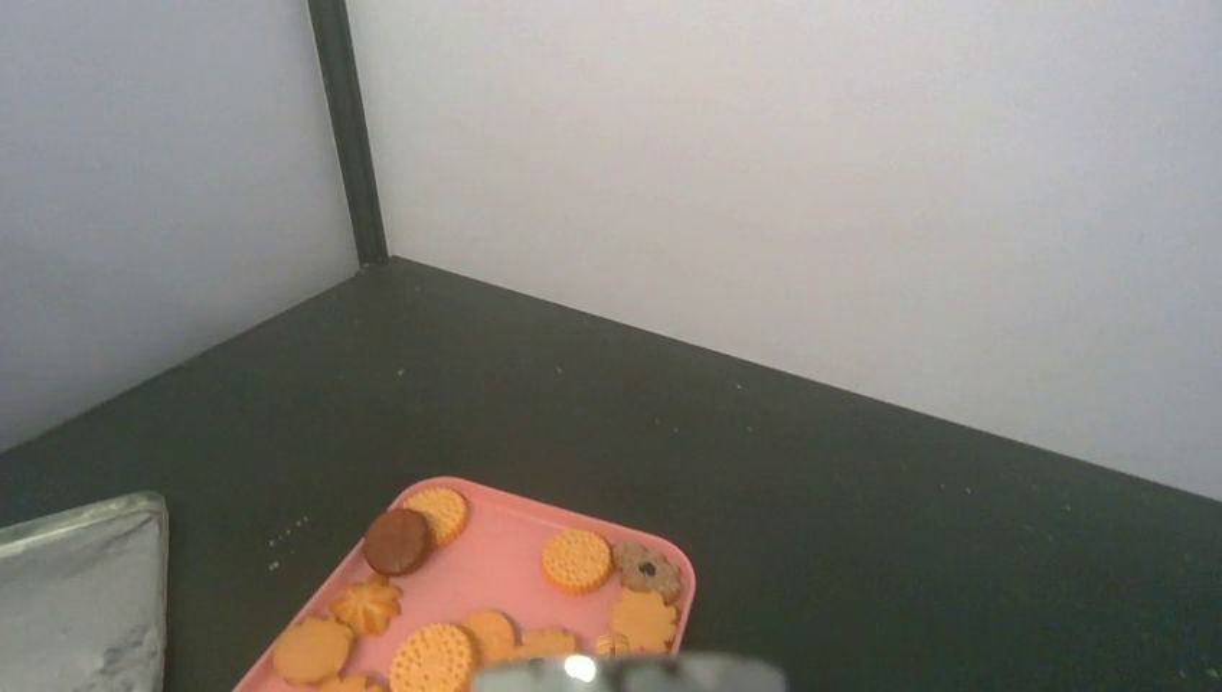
Ignore everything else; how wide is the dark brown cookie at (x=397, y=548)? Answer: Best guess: 5 cm.
In the real world, how wide is the orange cookie at (x=574, y=551)? Answer: 5 cm wide.
Can you tell how far the orange cookie at (x=574, y=551) is from the camera? Answer: I'd say 42 cm.
